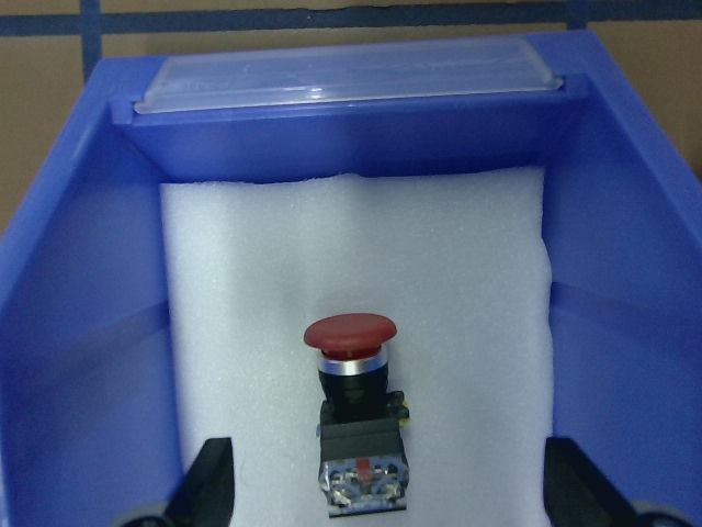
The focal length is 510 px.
(1) Check whether the red button lies right of the TCP. Return a boolean.
Solution: False
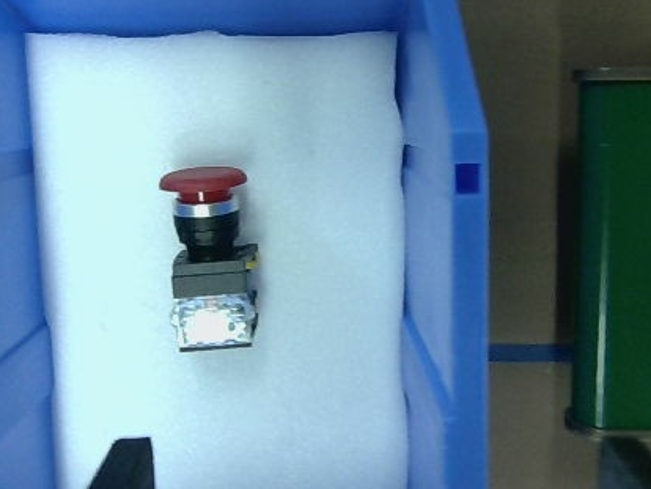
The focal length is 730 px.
(2) Check whether the red button lies right of the TCP. Return a boolean.
Solution: False
